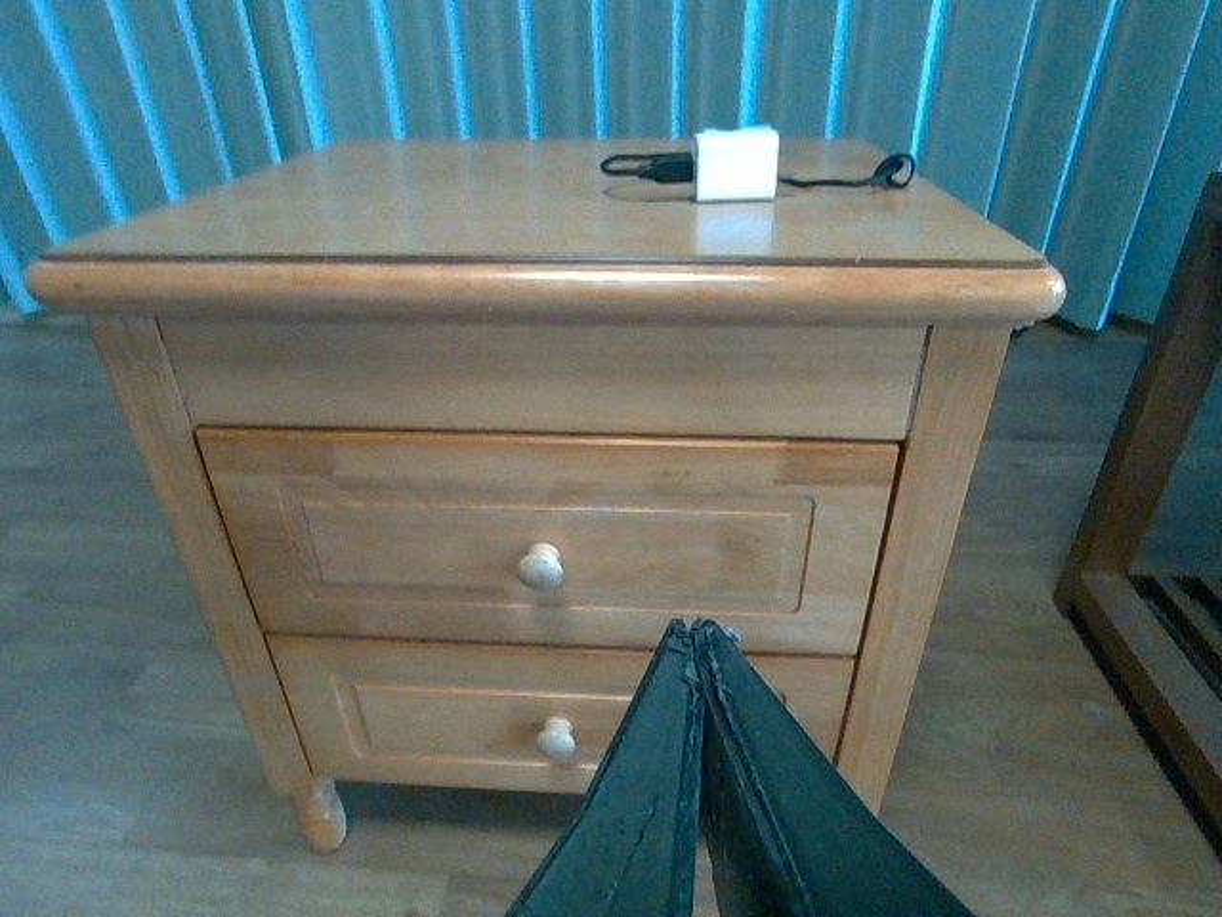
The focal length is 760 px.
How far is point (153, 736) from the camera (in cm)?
72.6
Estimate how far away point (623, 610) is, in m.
0.45
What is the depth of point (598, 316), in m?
0.35
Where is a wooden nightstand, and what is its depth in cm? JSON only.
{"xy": [485, 411], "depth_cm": 39.0}
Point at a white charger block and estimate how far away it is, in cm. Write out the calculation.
Position in the image: (736, 161)
Edge pixels: (696, 165), (778, 162)
Size in the image = sqrt((778 - 696)^2 + (165 - 162)^2) = 82 px
Physical size ≈ 4.7 cm
Distance from the camera = focal length * physical size / size in the image = 760 * 4.7 / 82 = 43.6 cm
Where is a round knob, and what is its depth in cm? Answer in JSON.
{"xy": [541, 572], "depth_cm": 41.2}
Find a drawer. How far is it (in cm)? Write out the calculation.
Position in the image: (363, 533)
Edge pixels: (229, 535), (876, 549)
Size in the image = sqrt((876 - 229)^2 + (549 - 535)^2) = 647 px
Physical size ≈ 36.8 cm
Distance from the camera = focal length * physical size / size in the image = 760 * 36.8 / 647 = 43.2 cm
